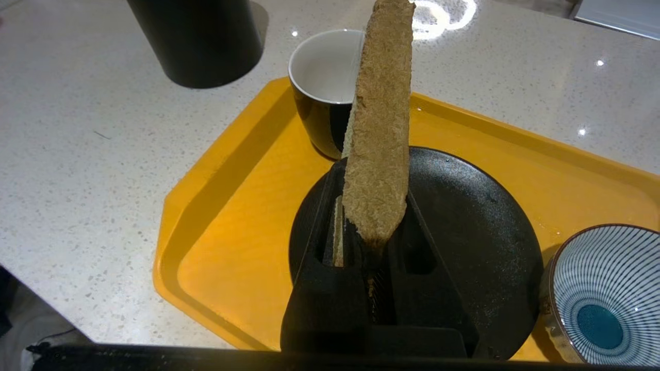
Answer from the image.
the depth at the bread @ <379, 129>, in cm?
About 9.4 centimeters.
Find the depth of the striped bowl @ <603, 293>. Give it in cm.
Maybe 24.8 centimeters.
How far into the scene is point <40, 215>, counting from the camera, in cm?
The camera is 33.0 centimeters from point <40, 215>.
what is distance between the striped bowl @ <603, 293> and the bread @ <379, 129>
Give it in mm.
My estimate is 262 millimeters.
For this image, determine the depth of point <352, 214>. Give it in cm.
Maybe 8.3 centimeters.
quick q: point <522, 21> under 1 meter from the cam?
Yes
